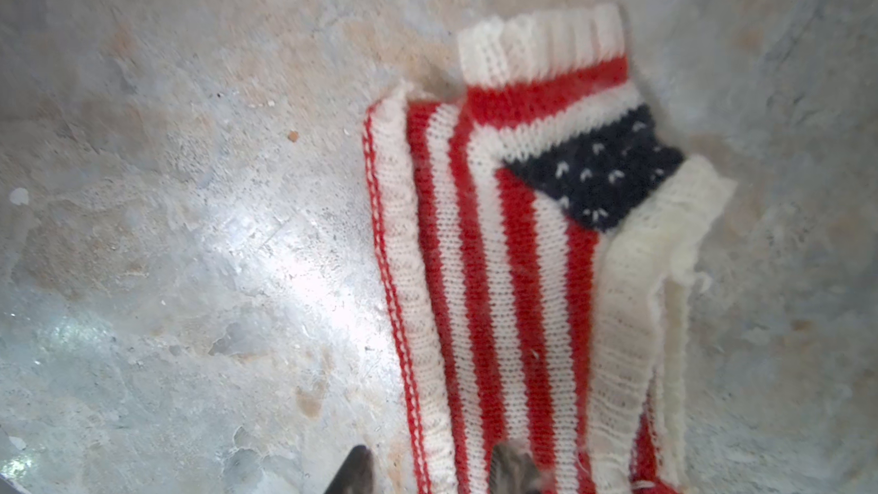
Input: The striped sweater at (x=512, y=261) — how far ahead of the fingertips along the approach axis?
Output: About 4.0 cm.
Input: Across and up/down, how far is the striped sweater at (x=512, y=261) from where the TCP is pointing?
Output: 3.0 cm to the right, 3.6 cm up.
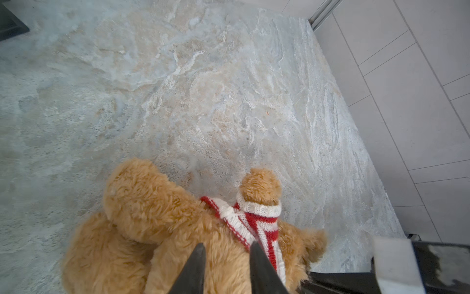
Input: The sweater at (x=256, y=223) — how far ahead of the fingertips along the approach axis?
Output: About 5.3 cm.
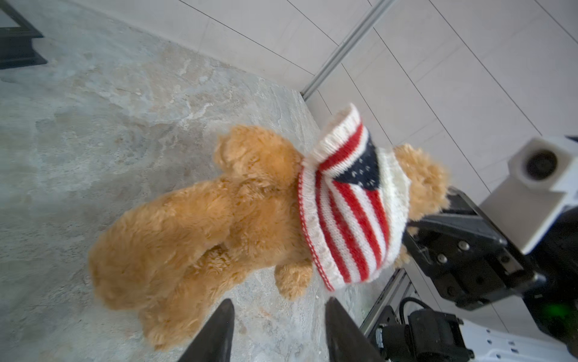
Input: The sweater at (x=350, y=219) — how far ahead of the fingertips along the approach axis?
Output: About 3.6 cm.
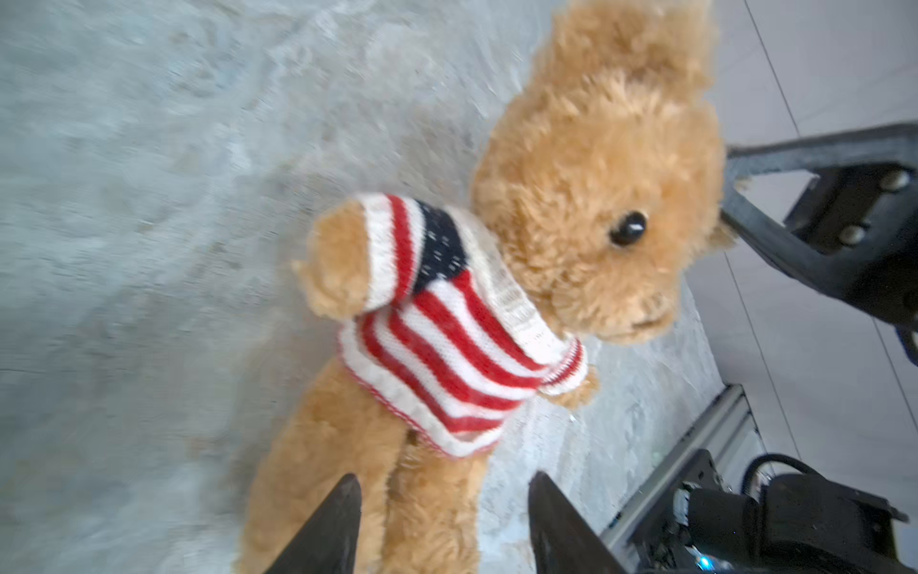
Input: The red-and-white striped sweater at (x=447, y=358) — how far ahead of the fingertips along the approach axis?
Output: About 4.8 cm.
